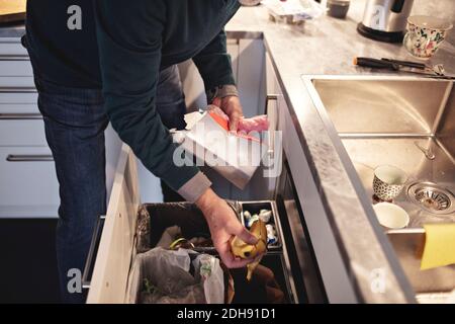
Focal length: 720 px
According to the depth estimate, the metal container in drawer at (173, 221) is 2.0 meters from the camera.
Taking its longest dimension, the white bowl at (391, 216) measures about 0.1 meters.
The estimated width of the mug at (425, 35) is 0.1 meters.
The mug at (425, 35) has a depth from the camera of 1.9 meters.
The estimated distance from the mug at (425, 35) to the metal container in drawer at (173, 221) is 0.8 meters.
